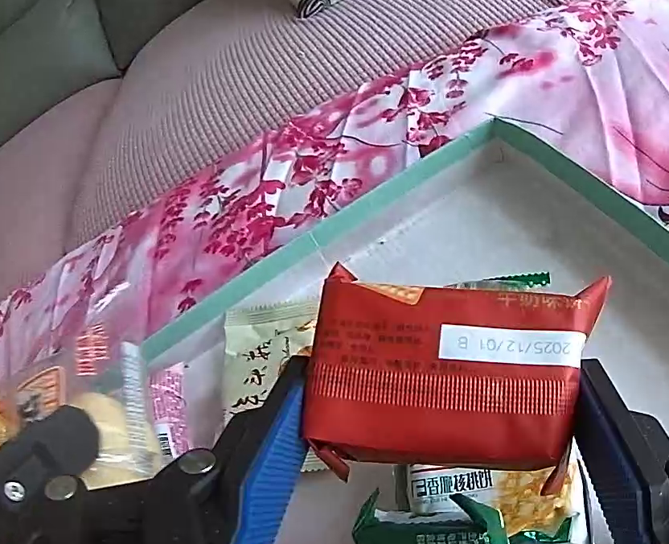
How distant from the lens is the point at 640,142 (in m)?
0.24

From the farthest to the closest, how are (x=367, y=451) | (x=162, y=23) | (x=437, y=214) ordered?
(x=162, y=23), (x=437, y=214), (x=367, y=451)

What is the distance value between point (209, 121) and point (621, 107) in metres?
0.36

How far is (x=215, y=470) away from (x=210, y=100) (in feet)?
1.50

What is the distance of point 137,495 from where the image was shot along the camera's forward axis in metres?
0.08

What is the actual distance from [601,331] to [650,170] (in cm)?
10.5

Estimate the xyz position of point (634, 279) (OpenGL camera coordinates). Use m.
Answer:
(0.132, -0.005, -0.192)

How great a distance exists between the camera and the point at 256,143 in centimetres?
39.7

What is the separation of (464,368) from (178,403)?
0.18m

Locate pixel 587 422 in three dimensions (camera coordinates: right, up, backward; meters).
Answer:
(0.051, -0.033, -0.090)

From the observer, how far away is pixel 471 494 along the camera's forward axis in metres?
0.15

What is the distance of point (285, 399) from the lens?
0.10 m

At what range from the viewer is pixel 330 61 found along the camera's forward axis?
428 millimetres

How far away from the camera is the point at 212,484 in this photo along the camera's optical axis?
0.258ft

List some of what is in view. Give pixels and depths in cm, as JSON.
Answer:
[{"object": "red packet", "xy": [446, 372], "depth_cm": 10.2}]

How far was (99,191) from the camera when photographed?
49.5 centimetres

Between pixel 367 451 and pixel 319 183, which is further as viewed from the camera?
pixel 319 183
